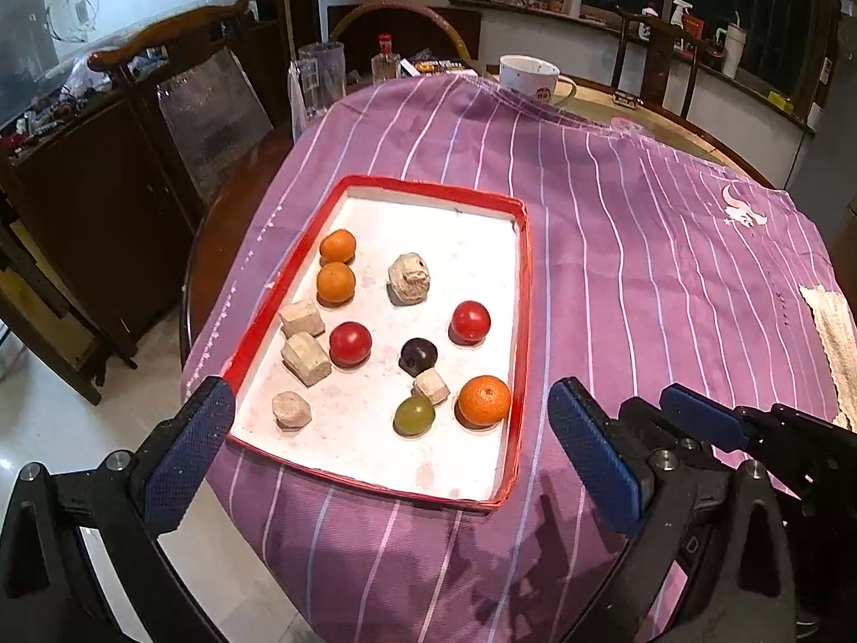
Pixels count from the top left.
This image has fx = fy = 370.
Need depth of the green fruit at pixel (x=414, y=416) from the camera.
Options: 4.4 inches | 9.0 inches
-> 9.0 inches
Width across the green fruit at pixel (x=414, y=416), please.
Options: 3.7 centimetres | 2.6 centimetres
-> 2.6 centimetres
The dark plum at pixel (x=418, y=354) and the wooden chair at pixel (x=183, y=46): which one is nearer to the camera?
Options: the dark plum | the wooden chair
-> the dark plum
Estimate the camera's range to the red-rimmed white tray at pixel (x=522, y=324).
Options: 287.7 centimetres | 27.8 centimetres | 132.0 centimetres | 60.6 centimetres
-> 27.8 centimetres
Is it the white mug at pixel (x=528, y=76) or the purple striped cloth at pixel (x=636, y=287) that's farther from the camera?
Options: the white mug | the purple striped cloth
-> the white mug
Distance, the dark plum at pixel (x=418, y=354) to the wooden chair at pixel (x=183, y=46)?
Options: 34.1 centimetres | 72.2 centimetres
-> 72.2 centimetres
